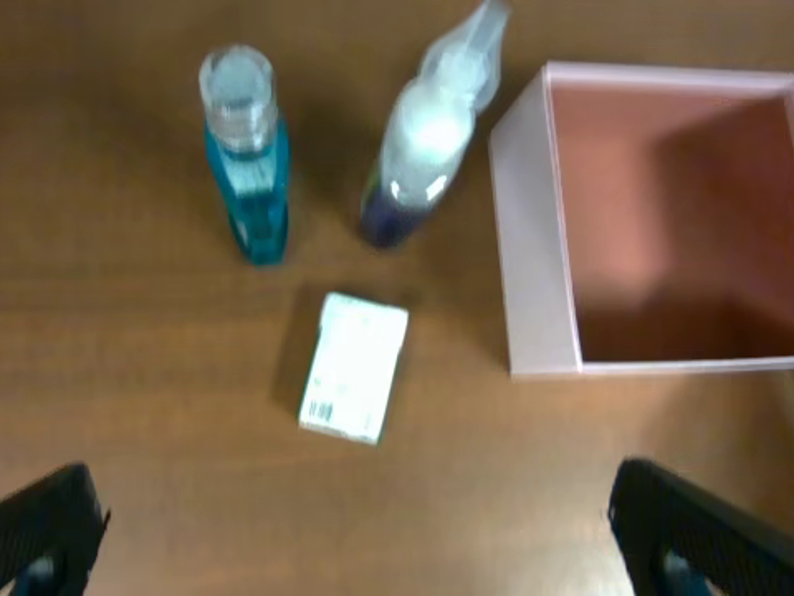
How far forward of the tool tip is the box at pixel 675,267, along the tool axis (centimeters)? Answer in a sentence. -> In the gripper's forward direction, the gap from the tips to the box at pixel 675,267 measures 32.4 centimeters.
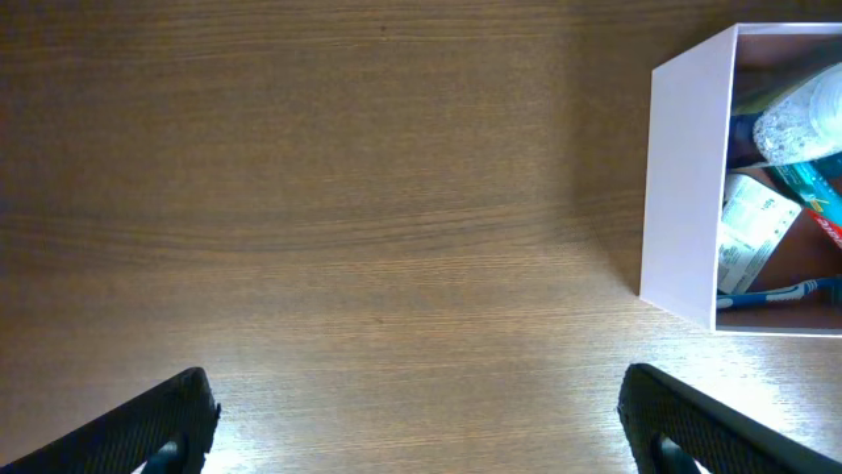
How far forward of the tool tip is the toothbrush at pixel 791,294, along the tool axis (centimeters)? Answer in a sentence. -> In the gripper's forward direction, the gap from the tips to the toothbrush at pixel 791,294 measures 21.2 centimeters.
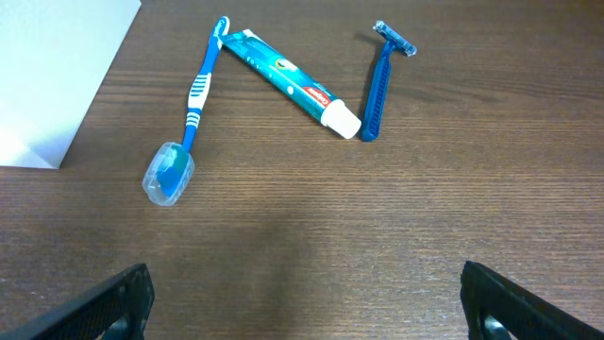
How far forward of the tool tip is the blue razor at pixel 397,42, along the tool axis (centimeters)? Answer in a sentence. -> In the gripper's forward direction, the gap from the tips to the blue razor at pixel 397,42 measures 21.8 centimeters.
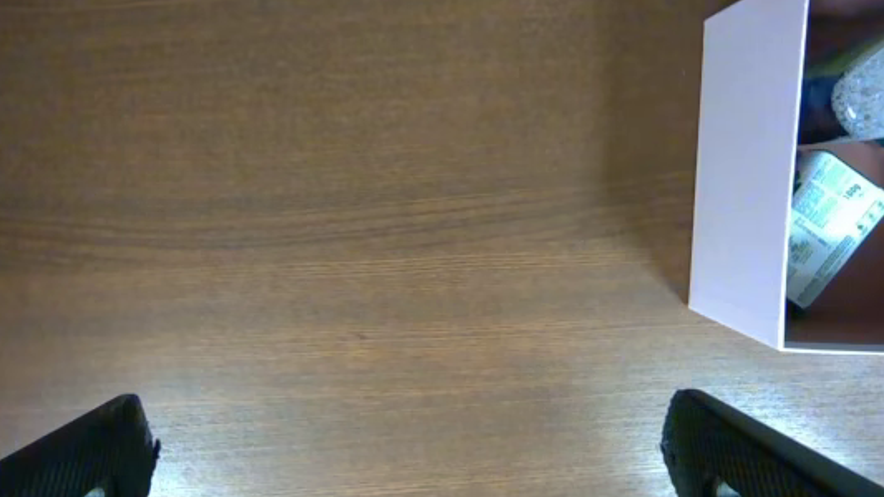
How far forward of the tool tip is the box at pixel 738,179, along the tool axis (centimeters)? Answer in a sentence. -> In the gripper's forward direction, the gap from the tips to the box at pixel 738,179 measures 21.5 centimeters.
